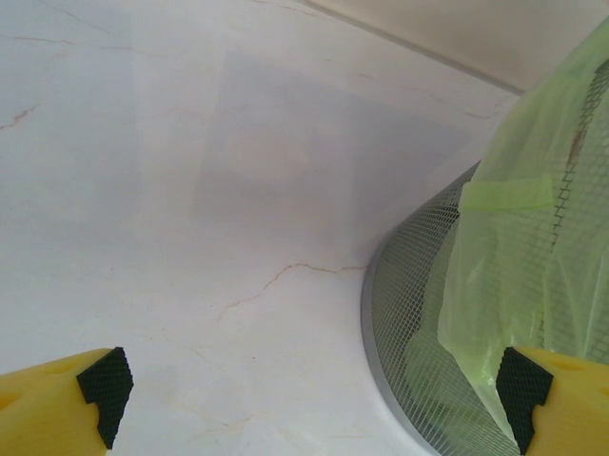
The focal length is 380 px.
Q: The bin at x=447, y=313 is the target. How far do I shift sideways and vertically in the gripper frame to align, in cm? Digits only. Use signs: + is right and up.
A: 6.5, -4.1
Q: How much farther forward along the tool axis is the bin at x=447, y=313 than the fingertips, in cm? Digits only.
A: 7.2
